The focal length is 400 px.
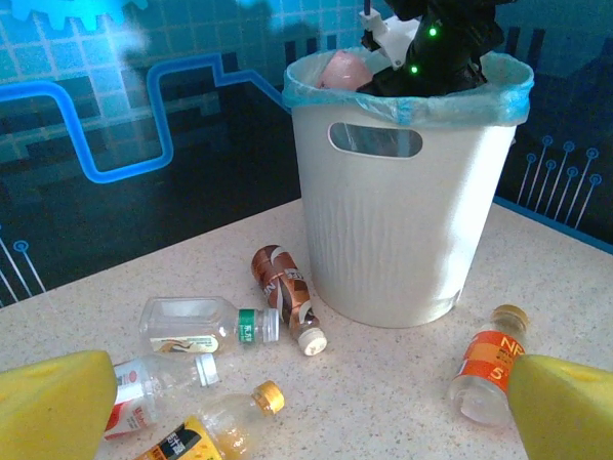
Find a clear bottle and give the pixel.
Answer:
[201,327]

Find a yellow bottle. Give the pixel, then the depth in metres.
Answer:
[196,440], 0.340 metres

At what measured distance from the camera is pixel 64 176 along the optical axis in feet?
1.809

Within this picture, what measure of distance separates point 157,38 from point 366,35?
292 mm

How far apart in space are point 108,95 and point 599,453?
613mm

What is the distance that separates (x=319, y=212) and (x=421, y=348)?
210mm

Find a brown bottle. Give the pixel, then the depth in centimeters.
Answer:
(288,296), 50.8 centimeters

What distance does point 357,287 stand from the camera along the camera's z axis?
49.0 cm

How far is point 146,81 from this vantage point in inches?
22.02

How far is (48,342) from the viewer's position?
51.6cm

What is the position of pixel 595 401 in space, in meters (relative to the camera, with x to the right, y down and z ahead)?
(0.049, 0.029, 0.067)

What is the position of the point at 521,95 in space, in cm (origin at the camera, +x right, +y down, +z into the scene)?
(19.3, -12.1, 35.7)

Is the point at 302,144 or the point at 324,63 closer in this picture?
the point at 302,144

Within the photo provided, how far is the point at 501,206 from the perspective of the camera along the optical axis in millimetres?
781

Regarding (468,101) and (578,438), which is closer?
(578,438)

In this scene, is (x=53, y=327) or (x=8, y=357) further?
(x=53, y=327)

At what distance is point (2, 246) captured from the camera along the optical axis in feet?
1.782

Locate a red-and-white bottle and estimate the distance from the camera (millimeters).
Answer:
[151, 383], 396 millimeters

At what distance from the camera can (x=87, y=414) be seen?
8.4 centimetres

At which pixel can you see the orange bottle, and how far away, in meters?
(488,369), 0.386 meters

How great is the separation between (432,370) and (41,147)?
569mm

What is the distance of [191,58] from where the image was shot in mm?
580
